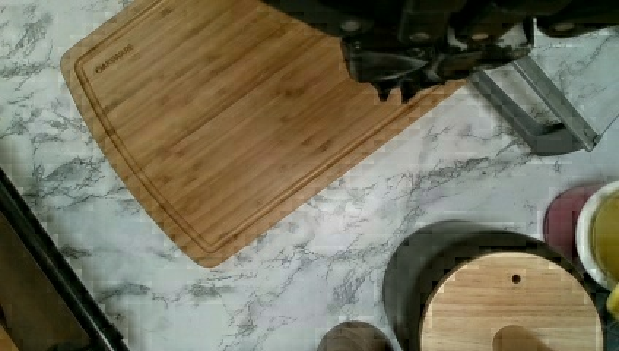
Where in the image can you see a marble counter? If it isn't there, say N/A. (307, 263)
